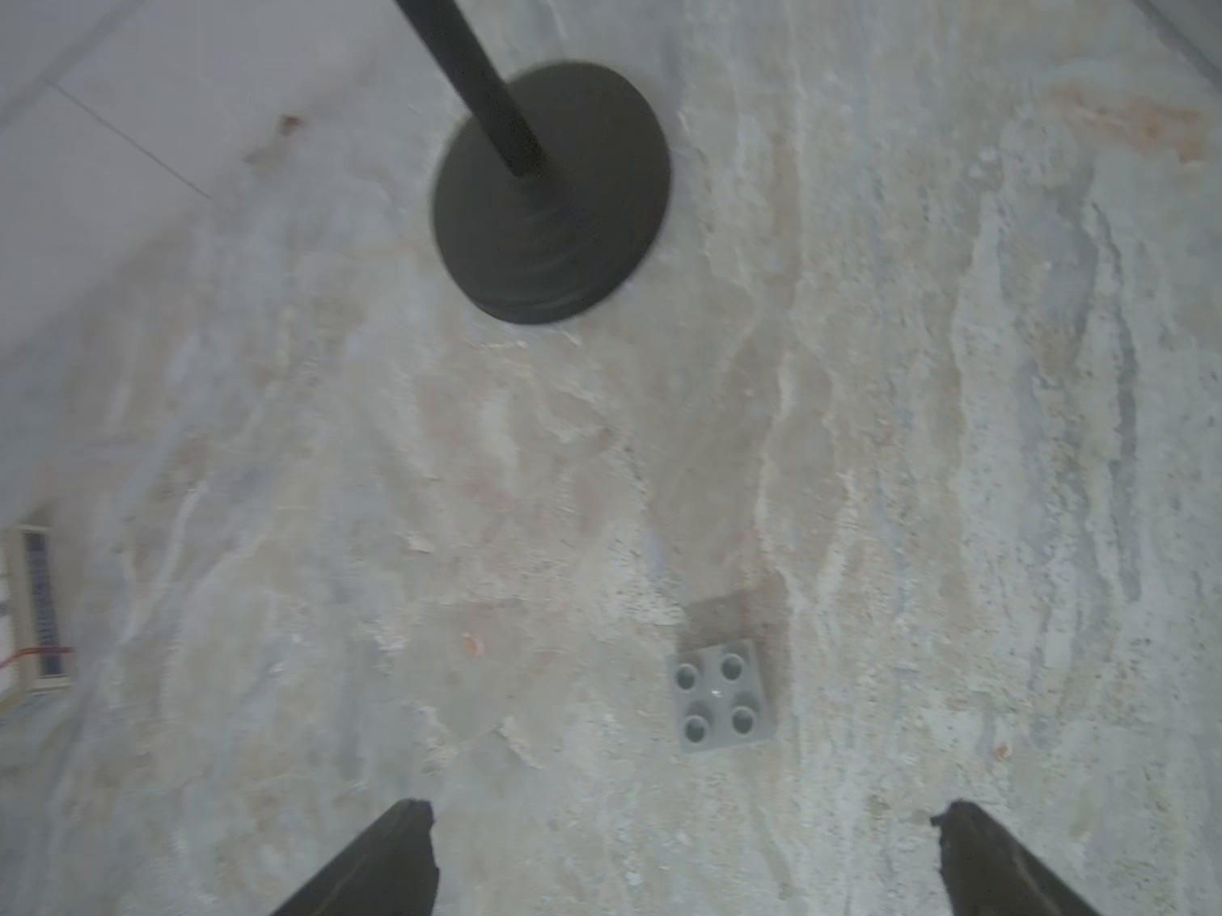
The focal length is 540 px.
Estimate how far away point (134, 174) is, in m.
0.285
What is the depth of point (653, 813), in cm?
20.4
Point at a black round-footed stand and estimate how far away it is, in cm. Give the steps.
Location: (551, 194)
Opposite edges: (439, 167), (662, 131)
Span in the image = sqrt((662 - 439)**2 + (167 - 131)**2) = 226 px
True span ~ 11.1 cm
Depth = focal length * true span / span in the image = 540 * 11.1 / 226 = 26.5 cm
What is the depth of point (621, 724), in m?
0.213
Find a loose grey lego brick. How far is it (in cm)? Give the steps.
Location: (720, 705)
Opposite edges: (675, 705), (764, 687)
Span in the image = sqrt((764 - 675)**2 + (705 - 687)**2) = 91 px
True span ~ 3.2 cm
Depth = focal length * true span / span in the image = 540 * 3.2 / 91 = 19.0 cm
